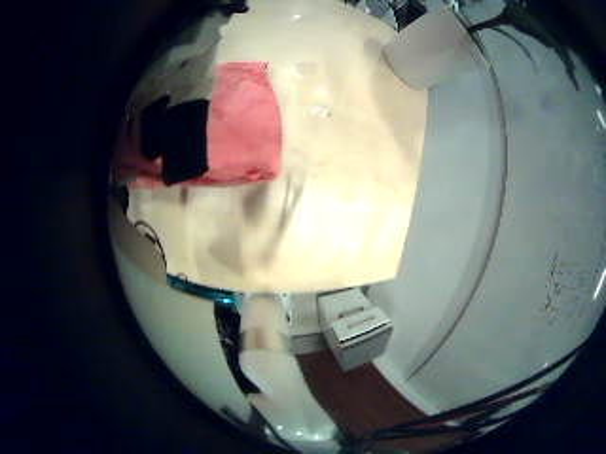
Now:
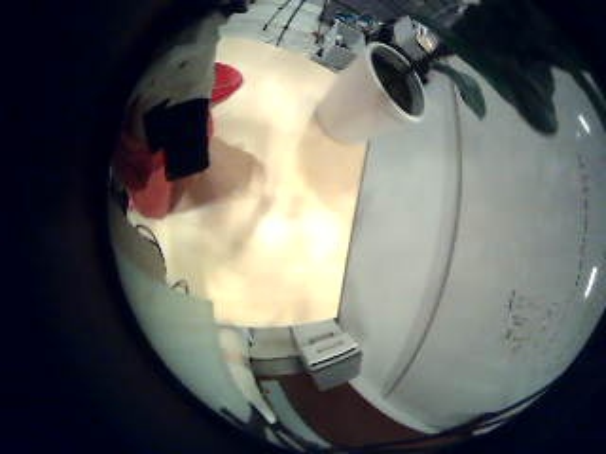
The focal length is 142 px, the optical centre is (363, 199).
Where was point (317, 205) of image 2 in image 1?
[388, 140]
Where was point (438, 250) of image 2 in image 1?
[484, 218]
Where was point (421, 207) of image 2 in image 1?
[466, 174]
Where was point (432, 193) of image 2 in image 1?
[478, 160]
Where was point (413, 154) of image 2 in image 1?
[456, 122]
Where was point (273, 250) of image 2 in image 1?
[339, 184]
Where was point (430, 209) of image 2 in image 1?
[476, 176]
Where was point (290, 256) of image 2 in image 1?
[357, 194]
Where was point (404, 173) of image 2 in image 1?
[447, 140]
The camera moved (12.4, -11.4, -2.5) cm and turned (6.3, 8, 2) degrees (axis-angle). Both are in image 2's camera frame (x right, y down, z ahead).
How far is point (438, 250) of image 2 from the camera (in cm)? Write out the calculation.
In image 1: (484, 218)
Lens distortion: too large to triangulate
Depth ≈ 61.2 cm
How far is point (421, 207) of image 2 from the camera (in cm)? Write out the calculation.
In image 1: (466, 174)
Lens distortion: too large to triangulate
Depth ≈ 72.4 cm
